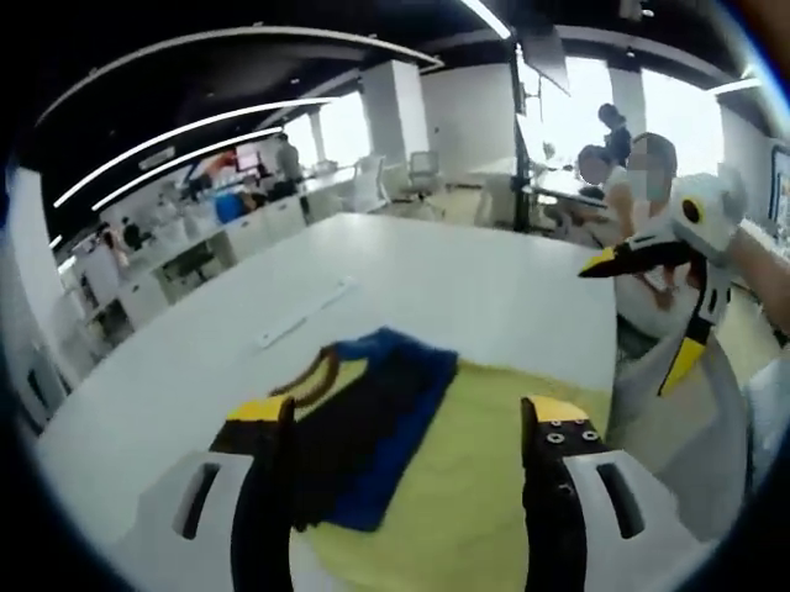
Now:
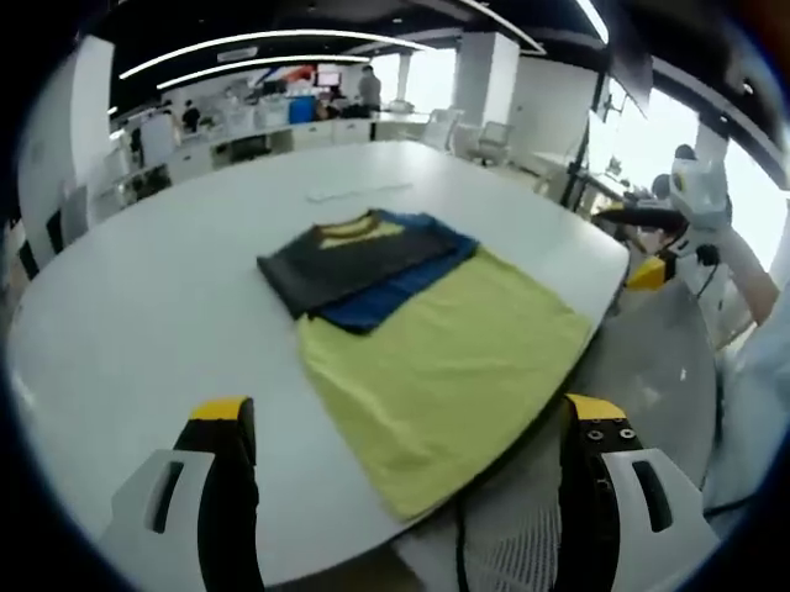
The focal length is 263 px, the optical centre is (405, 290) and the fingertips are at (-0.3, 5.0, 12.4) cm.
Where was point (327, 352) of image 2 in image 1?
[345, 554]
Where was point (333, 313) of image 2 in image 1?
[336, 514]
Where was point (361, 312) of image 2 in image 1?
[362, 506]
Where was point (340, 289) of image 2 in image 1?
[331, 480]
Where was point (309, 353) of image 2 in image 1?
[330, 561]
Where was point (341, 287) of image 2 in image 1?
[329, 481]
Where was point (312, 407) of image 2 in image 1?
out of view
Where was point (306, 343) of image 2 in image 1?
[323, 551]
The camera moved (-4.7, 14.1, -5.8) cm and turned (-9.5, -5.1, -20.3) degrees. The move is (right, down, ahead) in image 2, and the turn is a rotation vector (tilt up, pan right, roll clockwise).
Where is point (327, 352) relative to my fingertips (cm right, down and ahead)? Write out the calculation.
In image 1: (345, 554)
Lens distortion: too large to triangulate
Depth by eye: about 25.7 cm
Right of the camera: about -8.0 cm
Down from the camera: about 6.4 cm
From the fingertips = (right, down, depth) - fingertips = (-8.0, 6.4, 25.7) - (-0.3, 5.0, 12.4) = (-7.7, 1.4, 13.3) cm
Is that point where the fingertips would close? no
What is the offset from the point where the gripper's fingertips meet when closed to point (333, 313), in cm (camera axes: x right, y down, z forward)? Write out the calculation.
In image 1: (336, 514)
Lens distortion: too large to triangulate
Depth by eye: about 29.9 cm
Right of the camera: about -8.4 cm
Down from the camera: about 2.8 cm
From the fingertips = (right, down, depth) - fingertips = (-8.4, 2.8, 29.9) - (-0.3, 5.0, 12.4) = (-8.1, -2.2, 17.5) cm
Is that point where the fingertips would close? no
